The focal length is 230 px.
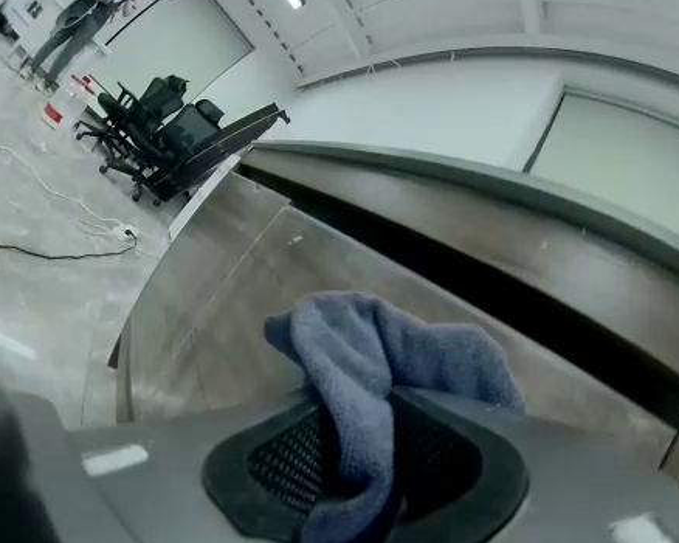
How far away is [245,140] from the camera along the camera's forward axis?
232.6cm

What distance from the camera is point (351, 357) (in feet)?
0.314

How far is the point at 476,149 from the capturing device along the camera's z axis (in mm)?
841

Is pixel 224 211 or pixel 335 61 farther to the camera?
pixel 335 61

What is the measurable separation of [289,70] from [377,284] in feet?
14.215

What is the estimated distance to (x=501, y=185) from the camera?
0.407 ft

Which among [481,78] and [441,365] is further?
[481,78]

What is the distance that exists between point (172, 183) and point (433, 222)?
2.841 m

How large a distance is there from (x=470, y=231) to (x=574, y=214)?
63 millimetres

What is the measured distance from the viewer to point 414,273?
138mm

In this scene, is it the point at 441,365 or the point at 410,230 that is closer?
the point at 441,365

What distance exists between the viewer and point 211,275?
0.307 m

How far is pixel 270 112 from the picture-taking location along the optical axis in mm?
2353

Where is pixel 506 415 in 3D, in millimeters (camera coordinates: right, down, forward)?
(57, 51, 61)

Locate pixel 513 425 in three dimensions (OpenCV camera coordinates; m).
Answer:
(0.056, 0.051, 0.055)

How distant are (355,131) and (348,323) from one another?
1687 mm

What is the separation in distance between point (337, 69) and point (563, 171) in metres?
2.949

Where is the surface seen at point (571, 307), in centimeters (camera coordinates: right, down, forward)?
(10.8, 1.7, 7.7)

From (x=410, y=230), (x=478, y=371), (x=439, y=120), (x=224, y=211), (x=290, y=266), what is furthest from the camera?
(x=439, y=120)

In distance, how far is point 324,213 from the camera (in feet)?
0.783

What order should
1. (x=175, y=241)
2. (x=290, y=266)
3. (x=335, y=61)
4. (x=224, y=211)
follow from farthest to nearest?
(x=335, y=61), (x=175, y=241), (x=224, y=211), (x=290, y=266)

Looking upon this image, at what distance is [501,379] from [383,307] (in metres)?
0.060

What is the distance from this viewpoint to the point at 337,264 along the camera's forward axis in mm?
180
